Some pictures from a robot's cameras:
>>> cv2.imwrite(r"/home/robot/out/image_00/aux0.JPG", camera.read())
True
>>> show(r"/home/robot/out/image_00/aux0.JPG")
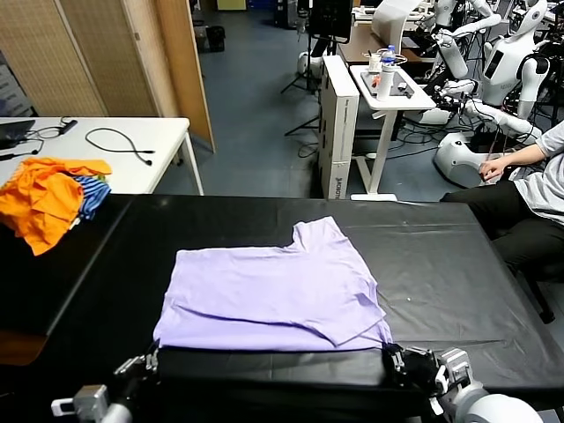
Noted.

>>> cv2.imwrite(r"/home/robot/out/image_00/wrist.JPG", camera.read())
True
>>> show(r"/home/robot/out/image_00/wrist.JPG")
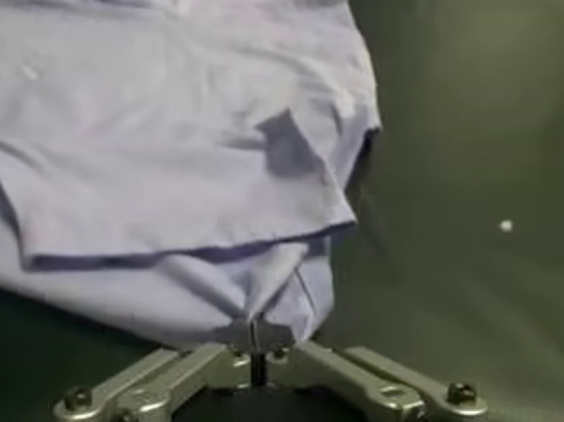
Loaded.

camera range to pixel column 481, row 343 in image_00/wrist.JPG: 0.262 metres
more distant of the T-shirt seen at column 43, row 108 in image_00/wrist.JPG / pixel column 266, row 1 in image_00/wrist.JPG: pixel column 266, row 1 in image_00/wrist.JPG
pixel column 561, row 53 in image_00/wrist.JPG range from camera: 0.459 metres
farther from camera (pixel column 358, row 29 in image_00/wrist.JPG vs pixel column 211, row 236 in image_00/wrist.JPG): pixel column 358, row 29 in image_00/wrist.JPG
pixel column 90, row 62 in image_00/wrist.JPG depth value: 0.406 metres
